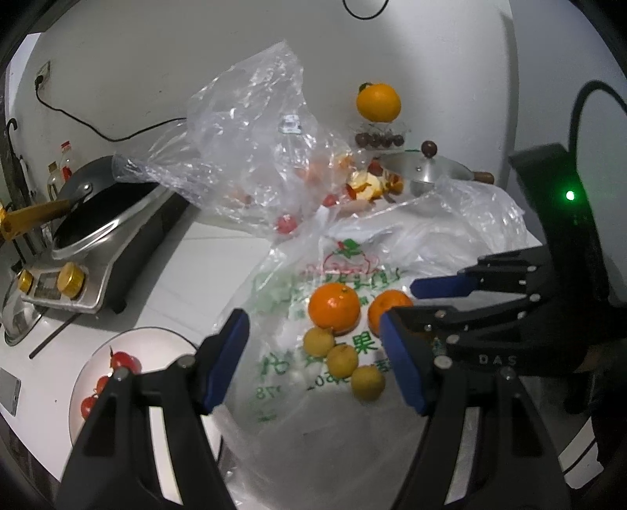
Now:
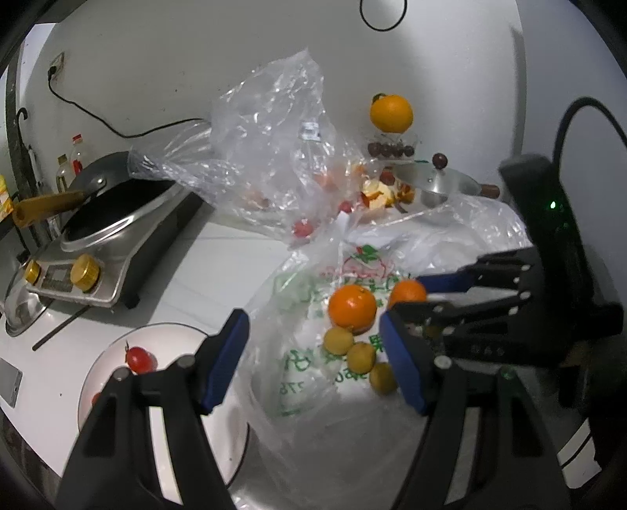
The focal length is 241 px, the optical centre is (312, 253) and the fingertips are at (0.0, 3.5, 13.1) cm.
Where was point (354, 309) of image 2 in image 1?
[334, 309]
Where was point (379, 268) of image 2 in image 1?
[364, 263]
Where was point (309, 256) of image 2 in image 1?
[287, 253]
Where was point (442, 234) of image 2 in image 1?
[429, 224]
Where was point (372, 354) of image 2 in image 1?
[353, 357]
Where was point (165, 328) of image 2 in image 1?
[145, 333]
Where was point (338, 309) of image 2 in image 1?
[318, 309]
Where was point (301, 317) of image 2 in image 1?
[282, 317]
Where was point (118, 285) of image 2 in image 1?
[101, 291]
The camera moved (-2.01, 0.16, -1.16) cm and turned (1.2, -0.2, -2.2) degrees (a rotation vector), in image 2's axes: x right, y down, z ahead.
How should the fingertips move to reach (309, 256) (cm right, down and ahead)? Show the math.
Match in image 1: (287, 253)
Lens distortion: small
Without the rotation = (287, 253) rotated by (-1.2, 0.2, 2.2) degrees = (288, 257)
Disparity in x = 288 - 309 = -21 px
Pixels from centre = 288 - 312 = -24 px
Depth = (focal length * move right - pixels from centre * move ahead) / disparity = (241 * (-2.01) - (-24) * (-1.16)) / (-21) = (-484.41 - 27.84) / (-21) = -512.25 / (-21) = 24.4 cm
Right of the camera = (x - centre x) * depth / focal length = (309 - 312) * 24.4 / 241 = -0.3 cm
Down from the camera = (y - centre y) * depth / focal length = (256 - 253) * 24.4 / 241 = 0.3 cm
Offset = (right, down, depth) - fingertips = (-0.3, 0.3, 24.4) - (0.0, 3.5, 13.1) = (-0.3, -3.2, 11.3) cm
Is that point where the fingertips would close? no
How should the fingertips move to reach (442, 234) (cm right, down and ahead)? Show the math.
Match in image 1: (429, 224)
Lens distortion: too large to triangulate
Estimated depth ≈ 23.3 cm
Right of the camera ≈ 14.0 cm
Down from the camera ≈ -2.1 cm
Offset = (right, down, depth) - fingertips = (14.0, -2.1, 23.3) - (0.0, 3.5, 13.1) = (14.0, -5.6, 10.2) cm
Is that point where the fingertips would close? no
